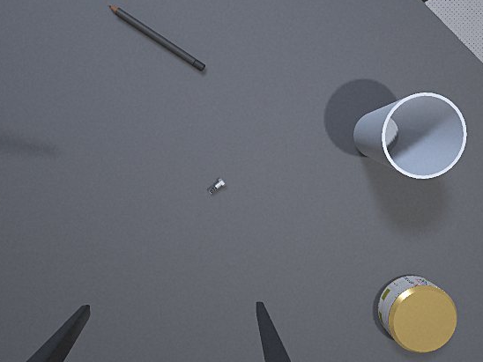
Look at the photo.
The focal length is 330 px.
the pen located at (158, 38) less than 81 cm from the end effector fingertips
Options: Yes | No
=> Yes
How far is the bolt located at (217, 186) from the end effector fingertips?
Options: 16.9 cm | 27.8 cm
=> 27.8 cm
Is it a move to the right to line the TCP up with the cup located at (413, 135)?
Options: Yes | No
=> Yes
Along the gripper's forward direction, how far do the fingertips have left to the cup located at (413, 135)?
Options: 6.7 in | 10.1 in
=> 10.1 in
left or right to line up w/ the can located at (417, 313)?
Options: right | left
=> right
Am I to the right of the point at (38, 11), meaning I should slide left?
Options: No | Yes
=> Yes
